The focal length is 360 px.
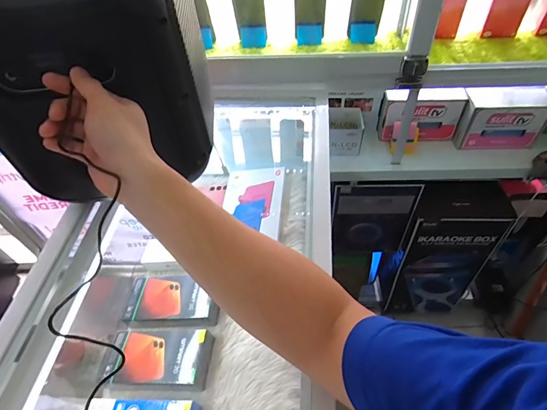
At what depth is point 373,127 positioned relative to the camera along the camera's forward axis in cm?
104.3

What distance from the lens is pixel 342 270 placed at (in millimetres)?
1341

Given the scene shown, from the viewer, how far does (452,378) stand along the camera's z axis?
22.3 cm

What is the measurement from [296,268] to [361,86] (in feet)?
2.568

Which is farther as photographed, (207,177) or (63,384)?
(207,177)

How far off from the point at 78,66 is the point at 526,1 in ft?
3.224

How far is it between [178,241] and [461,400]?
0.852 feet

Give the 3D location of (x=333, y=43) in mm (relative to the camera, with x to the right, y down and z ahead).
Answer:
(153, -411, 904)

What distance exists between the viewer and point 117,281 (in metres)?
0.779

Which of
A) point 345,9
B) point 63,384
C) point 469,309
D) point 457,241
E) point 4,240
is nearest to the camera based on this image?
point 63,384

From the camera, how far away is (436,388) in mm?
228

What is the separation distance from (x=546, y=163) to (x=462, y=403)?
0.964m

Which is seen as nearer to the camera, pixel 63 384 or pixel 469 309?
pixel 63 384

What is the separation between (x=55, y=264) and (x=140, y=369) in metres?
0.246

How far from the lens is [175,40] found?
0.418 meters

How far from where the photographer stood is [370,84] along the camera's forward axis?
0.966 metres

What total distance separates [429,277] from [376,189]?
487 millimetres

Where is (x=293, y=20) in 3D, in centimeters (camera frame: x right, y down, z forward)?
(5.0, -44.8, 87.1)

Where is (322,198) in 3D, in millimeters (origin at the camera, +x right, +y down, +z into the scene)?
(78, -10, 556)

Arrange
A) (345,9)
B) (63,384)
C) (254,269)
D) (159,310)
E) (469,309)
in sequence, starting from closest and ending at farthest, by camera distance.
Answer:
(254,269) → (63,384) → (159,310) → (345,9) → (469,309)

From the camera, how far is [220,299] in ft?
1.163

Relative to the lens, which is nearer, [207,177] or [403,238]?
[207,177]

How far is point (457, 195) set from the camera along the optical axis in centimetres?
108.0
